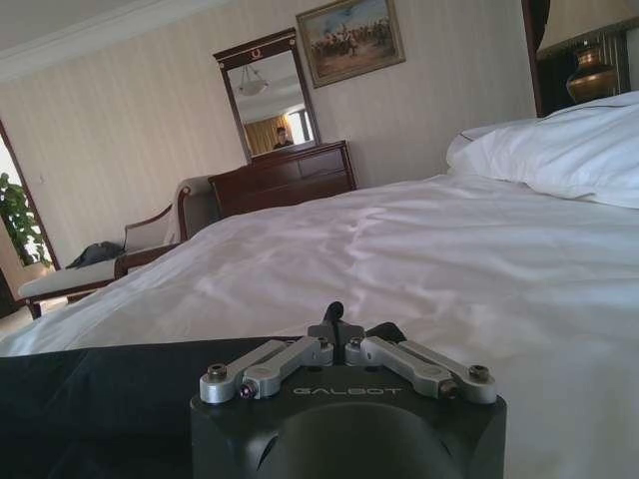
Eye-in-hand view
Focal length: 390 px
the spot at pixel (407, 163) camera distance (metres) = 3.44
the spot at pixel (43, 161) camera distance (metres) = 3.90
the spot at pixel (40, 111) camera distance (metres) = 3.78
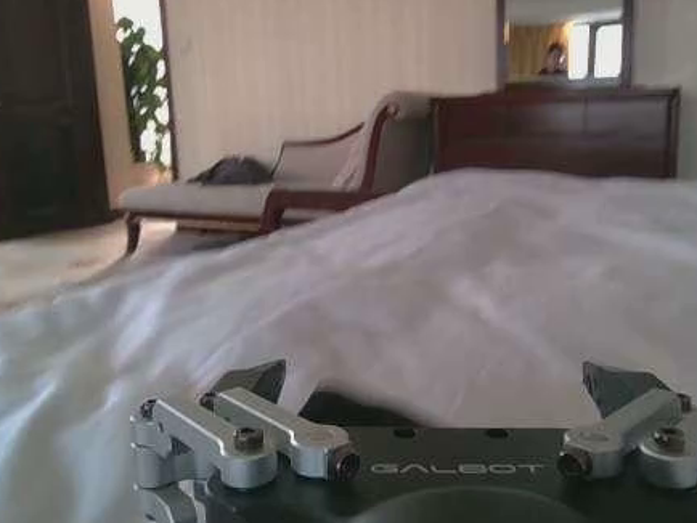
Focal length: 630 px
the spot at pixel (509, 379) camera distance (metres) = 0.41
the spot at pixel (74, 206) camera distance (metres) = 4.86
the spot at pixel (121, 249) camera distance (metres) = 4.10
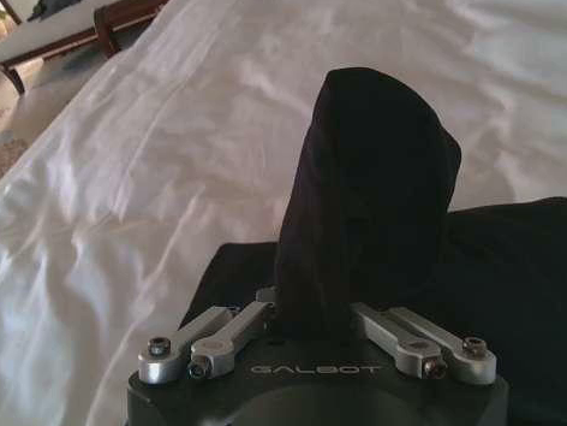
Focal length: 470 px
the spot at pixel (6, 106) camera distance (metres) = 3.55
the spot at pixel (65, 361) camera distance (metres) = 0.38
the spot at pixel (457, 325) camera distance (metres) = 0.26
